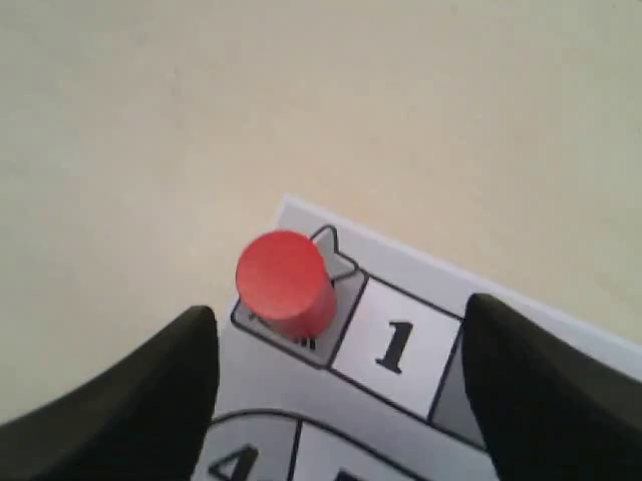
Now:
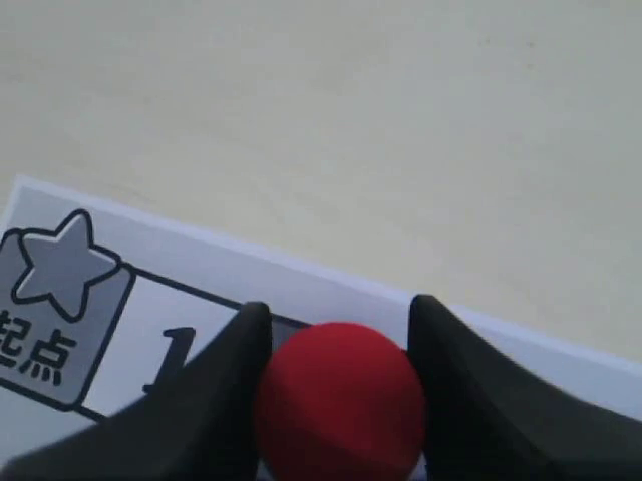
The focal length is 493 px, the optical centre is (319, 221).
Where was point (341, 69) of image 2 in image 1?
[529, 146]
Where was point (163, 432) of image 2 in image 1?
on the gripper
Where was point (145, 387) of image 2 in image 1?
[377, 360]
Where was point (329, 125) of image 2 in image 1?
[518, 188]
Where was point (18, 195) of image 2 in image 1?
[279, 208]
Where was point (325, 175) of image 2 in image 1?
[514, 225]
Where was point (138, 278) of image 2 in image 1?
[370, 280]
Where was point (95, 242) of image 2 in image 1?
[339, 249]
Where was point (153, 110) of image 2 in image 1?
[381, 158]
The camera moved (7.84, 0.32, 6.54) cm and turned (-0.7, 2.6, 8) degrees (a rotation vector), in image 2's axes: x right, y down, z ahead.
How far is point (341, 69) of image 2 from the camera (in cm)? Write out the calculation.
In image 1: (529, 146)
Lens distortion: small
With the camera's turn undone = (529, 146) rotated by (0.7, -2.6, -8) degrees = (491, 115)
Shift in x = 491 − 341 = 150 px
Pixels from centre = 491 − 319 = 172 px
Depth = (focal length × move right − pixels from centre × move ahead) / shift = (493 × 7.84 − 172 × 6.54) / 150 = (3865.12 − 1124.88) / 150 = 2740.24 / 150 = 18.3 cm
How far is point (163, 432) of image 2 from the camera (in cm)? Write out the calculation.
In image 1: it moves with the camera, so can't triangulate
Depth by eye ≈ 6.4 cm
